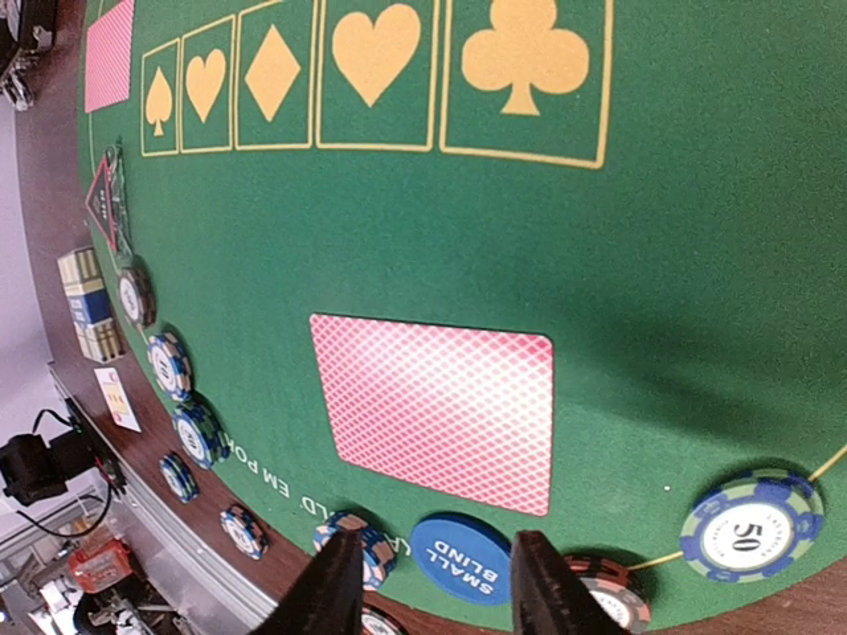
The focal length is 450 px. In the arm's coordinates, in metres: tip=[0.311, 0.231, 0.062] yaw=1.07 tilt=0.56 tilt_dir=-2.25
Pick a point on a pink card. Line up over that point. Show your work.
Pink card: at (442, 409)
Where the gripper would land: (518, 452)
Error right in the picture ~ -0.026 m
Error up in the picture ~ 0.008 m
Picture right, in the arm's axes = (cos(yaw), sin(yaw)) = (cos(1.07), sin(1.07)) = (0.480, 0.877)
Picture up, in the arm's axes = (-sin(yaw), cos(yaw)) = (-0.877, 0.480)
Move = error right * picture right + error up * picture up = -0.026 * (0.480, 0.877) + 0.008 * (-0.877, 0.480) = (-0.019, -0.019) m
New position = tip + move = (0.311, 0.231) + (-0.019, -0.019) = (0.292, 0.212) m
Length of the move = sqrt((-0.019)**2 + (-0.019)**2) = 0.027 m
Lined up already (within 0.02 m)? 0.027 >= 0.02, so no
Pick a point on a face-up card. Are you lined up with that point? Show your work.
Face-up card: at (107, 376)
Where the gripper would land: (518, 452)
Error right in the picture ~ -0.393 m
Error up in the picture ~ -0.078 m, ignoring height (the point only appears above the landing spot because of the viewpoint)
Picture right, in the arm's axes = (cos(yaw), sin(yaw)) = (cos(1.07), sin(1.07)) = (0.480, 0.877)
Picture up, in the arm's axes = (-sin(yaw), cos(yaw)) = (-0.877, 0.480)
Move = error right * picture right + error up * picture up = -0.393 * (0.480, 0.877) + (-0.078) * (-0.877, 0.480) = (-0.120, -0.382) m
New position = tip + move = (0.311, 0.231) + (-0.120, -0.382) = (0.191, -0.151) m
Length of the move = sqrt((-0.120)**2 + (-0.382)**2) = 0.400 m
Lined up (within 0.02 m)? 0.400 >= 0.02, so no
